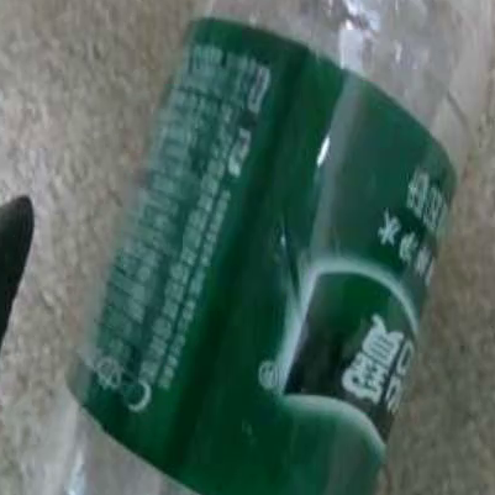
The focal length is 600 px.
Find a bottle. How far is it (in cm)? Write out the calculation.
Pixel: (215, 436)
Opposite edges: (126, 221), (421, 306)
Size in the image = √((421 − 126)² + (306 − 221)²) = 307 px
Physical size ≈ 5.1 cm
Depth = focal length × physical size ÷ size in the image = 600 × 5.1 ÷ 307 = 10.0 cm
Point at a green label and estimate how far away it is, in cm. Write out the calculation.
Pixel: (248, 356)
Opposite edges: (125, 232), (417, 331)
Size in the image = √((417 − 125)² + (331 − 232)²) = 308 px
Physical size ≈ 5.1 cm
Depth = focal length × physical size ÷ size in the image = 600 × 5.1 ÷ 308 = 9.9 cm
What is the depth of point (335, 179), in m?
0.092
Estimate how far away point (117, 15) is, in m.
0.169
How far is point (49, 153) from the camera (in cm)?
16.4
